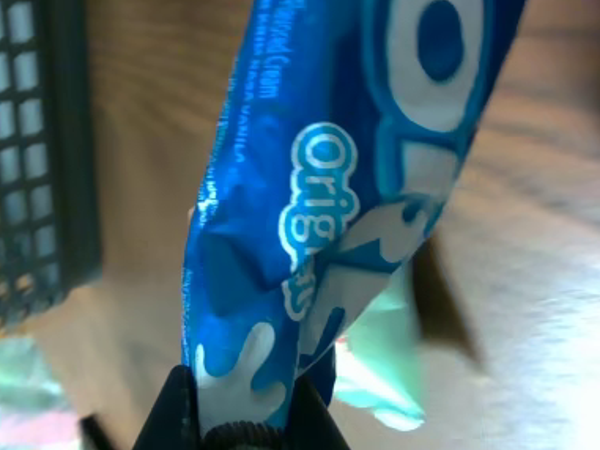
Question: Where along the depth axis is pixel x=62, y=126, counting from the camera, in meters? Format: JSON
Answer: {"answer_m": 0.399}

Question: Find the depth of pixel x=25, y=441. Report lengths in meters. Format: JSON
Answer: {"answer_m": 0.935}

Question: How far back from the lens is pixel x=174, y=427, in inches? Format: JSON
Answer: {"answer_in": 2.5}

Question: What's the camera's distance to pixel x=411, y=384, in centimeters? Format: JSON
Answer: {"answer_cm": 18.1}

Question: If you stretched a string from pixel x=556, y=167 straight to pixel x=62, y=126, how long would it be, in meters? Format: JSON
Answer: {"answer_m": 0.369}

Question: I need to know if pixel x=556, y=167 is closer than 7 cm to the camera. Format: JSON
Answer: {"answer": false}

